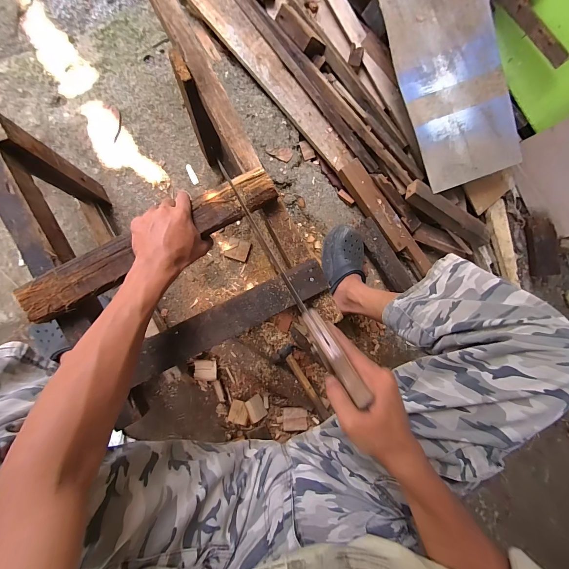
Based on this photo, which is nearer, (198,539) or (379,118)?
(198,539)

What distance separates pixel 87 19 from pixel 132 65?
0.190 metres

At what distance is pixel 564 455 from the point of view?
3.325 ft

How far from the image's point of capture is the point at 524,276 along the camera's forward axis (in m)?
0.908

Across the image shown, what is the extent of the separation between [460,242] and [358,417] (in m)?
0.742

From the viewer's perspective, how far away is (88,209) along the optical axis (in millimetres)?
694

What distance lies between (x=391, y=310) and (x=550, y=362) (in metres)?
0.264

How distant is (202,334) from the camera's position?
1.465ft

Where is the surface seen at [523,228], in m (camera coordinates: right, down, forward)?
(0.762, -0.178, 0.895)

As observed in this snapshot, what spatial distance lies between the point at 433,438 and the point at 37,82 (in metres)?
1.212

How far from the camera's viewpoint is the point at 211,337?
44.7 centimetres

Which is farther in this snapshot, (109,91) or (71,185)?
(109,91)

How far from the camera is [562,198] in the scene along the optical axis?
0.839 m

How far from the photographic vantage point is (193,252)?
42.6cm

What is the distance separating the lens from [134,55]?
31.08 inches

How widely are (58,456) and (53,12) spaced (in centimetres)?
116.8

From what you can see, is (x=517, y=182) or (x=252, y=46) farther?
(x=517, y=182)

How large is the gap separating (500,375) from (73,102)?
44.33 inches

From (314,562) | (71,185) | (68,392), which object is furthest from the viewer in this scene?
(71,185)

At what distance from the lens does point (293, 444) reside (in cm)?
49.5

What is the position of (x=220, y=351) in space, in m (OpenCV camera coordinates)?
(-0.172, 0.179, 0.755)

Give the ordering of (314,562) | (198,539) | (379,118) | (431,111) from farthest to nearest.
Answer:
1. (379,118)
2. (431,111)
3. (198,539)
4. (314,562)

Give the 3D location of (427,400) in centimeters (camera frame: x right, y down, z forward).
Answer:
(20.4, 16.6, 39.9)
